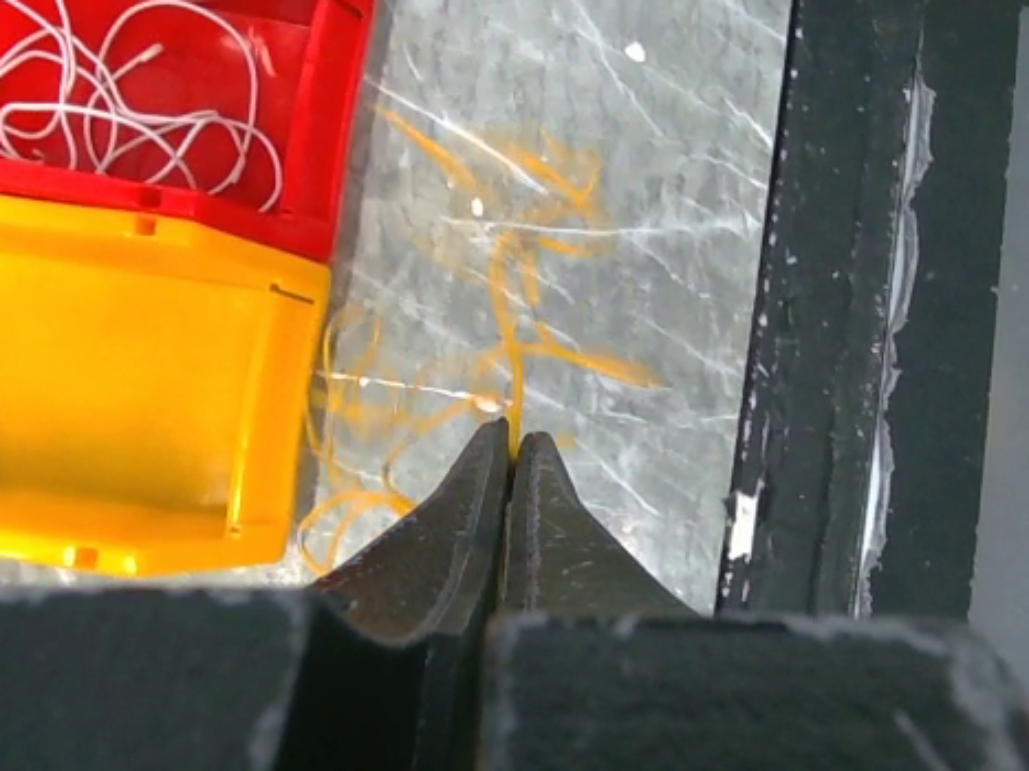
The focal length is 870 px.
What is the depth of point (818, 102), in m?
0.414
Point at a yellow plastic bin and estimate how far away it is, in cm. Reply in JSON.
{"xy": [80, 379], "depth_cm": 36.0}
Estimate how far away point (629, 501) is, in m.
0.387
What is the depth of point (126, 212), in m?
0.295
